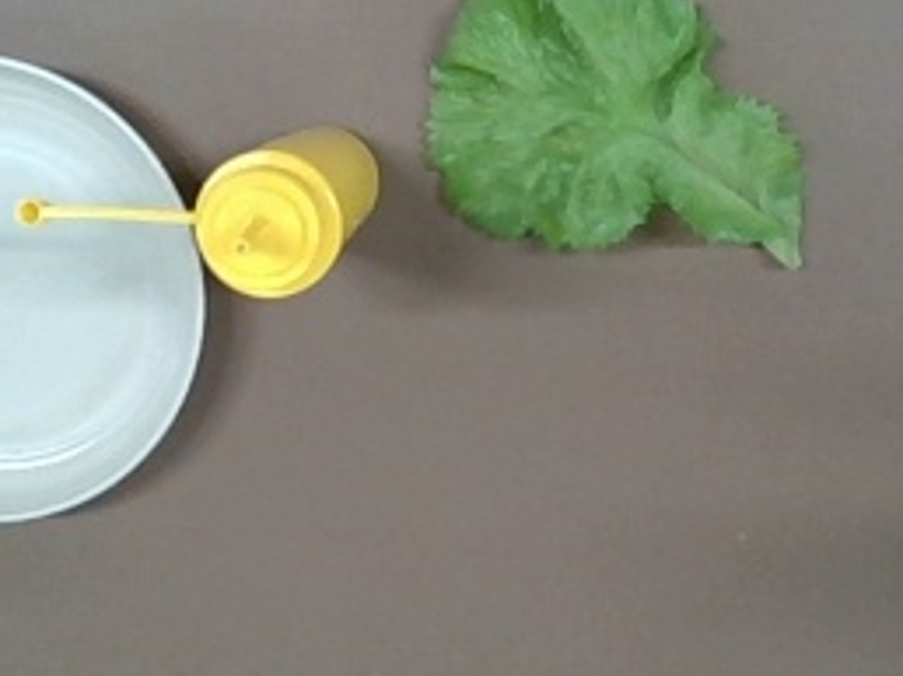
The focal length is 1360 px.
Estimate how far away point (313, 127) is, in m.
0.559
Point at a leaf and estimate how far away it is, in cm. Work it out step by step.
Pixel: (575, 120)
Opposite edges: (433, 98), (782, 124)
Apparent span = √((782 − 433)² + (124 − 98)²) = 350 px
Real span ≈ 14.2 cm
Distance = focal length × real span ÷ apparent span = 1360 × 14.2 ÷ 350 = 55.2 cm
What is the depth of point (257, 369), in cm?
58.7
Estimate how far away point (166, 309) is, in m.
0.571
